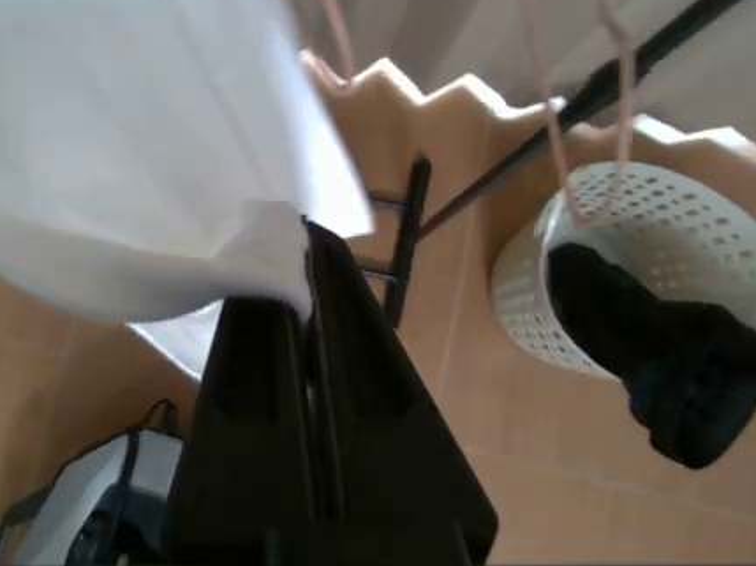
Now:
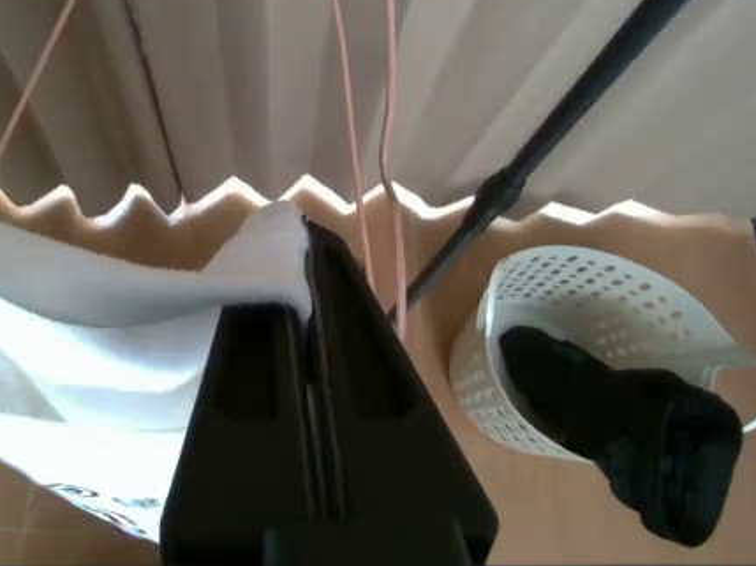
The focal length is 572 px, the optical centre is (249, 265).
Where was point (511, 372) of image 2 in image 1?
[554, 288]
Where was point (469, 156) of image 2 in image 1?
[570, 53]
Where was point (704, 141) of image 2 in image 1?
out of view
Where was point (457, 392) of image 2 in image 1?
[496, 296]
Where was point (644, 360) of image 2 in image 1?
[696, 294]
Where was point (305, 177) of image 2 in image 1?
[383, 60]
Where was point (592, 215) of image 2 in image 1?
[683, 136]
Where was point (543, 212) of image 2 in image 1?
[632, 123]
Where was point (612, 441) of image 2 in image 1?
[643, 363]
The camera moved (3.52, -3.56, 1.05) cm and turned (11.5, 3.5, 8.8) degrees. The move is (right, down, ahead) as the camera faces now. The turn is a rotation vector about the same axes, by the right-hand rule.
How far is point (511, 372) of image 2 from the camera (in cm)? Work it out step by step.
In image 1: (554, 288)
Lens distortion: small
Without the rotation = (554, 288) rotated by (-11.5, -3.5, -8.8) degrees = (525, 358)
Parallax in x = 525 − 511 = 14 px
Pixels from centre = 525 − 249 = 276 px
Depth = (focal length × move right − pixels from centre × move ahead) / parallax = (572 × 3.52 − 276 × 1.05) / 14 = (2013.44 − 289.8) / 14 = 1723.64 / 14 = 123.1 cm
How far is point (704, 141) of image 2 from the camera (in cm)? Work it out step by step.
In image 1: out of view, so can't triangulate
Depth by eye ≈ 106.4 cm
